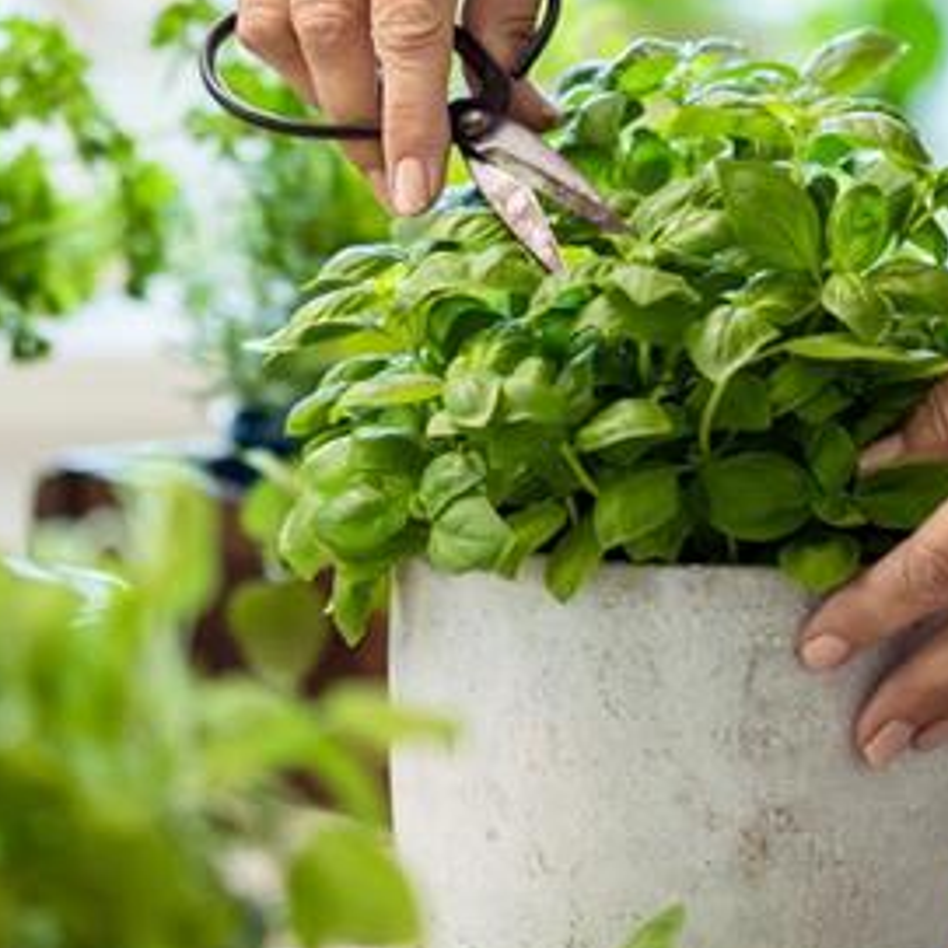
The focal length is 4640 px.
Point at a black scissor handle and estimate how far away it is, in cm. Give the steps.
Pixel: (369, 131)
Opposite edges: (215, 99), (540, 57)
Apparent size = sqrt((540 - 215)^2 + (99 - 57)^2) = 328 px
Physical size: about 11.3 cm
Depth = focal length * physical size / apparent size = 4640 * 11.3 / 328 = 159.9 cm
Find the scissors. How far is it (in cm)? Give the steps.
Pixel: (474, 134)
Opposite edges: (204, 50), (624, 225)
Apparent size = sqrt((624 - 204)^2 + (225 - 50)^2) = 455 px
Physical size: about 14.6 cm
Depth = focal length * physical size / apparent size = 4640 * 14.6 / 455 = 148.9 cm
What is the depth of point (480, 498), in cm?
138.9
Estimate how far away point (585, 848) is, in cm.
140.7
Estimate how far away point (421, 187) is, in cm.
154.6
